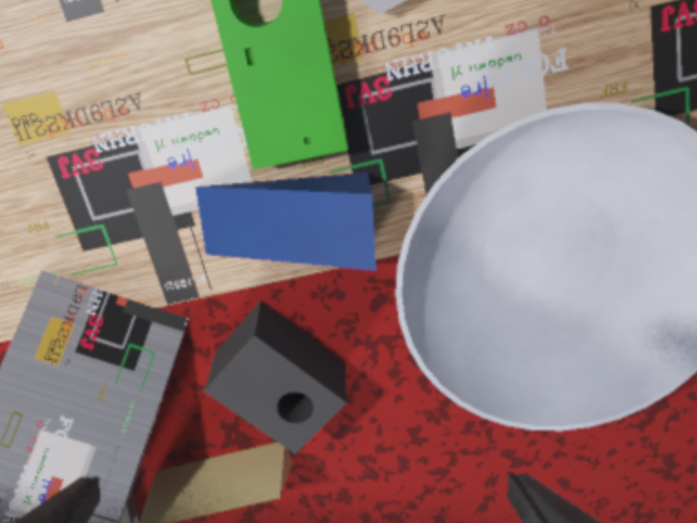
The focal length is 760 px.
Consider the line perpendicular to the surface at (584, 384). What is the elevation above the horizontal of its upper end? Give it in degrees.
38°.
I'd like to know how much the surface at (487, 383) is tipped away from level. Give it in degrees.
54°.
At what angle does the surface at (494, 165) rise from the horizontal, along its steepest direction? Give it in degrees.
40°.
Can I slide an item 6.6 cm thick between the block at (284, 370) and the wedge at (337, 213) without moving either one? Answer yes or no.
No.
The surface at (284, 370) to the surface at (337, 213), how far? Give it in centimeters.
10.0 cm.
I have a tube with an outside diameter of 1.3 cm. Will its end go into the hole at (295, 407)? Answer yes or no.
Yes.
